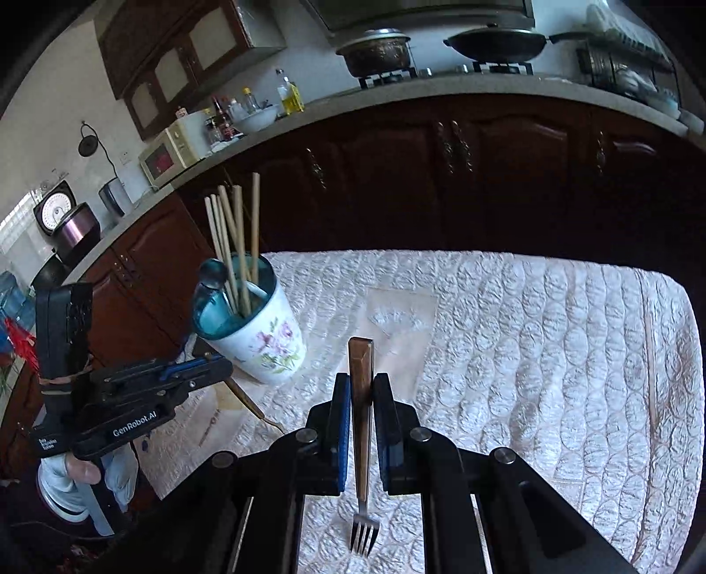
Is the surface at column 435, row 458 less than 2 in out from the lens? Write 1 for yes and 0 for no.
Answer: 0
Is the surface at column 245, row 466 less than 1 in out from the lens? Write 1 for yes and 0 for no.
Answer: 0
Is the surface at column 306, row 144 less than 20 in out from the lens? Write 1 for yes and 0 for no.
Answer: 0
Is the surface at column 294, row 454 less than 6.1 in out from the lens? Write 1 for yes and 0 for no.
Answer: 1
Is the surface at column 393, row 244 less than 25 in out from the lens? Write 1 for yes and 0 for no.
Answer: 0
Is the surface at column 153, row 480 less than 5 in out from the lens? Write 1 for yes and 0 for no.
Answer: 0
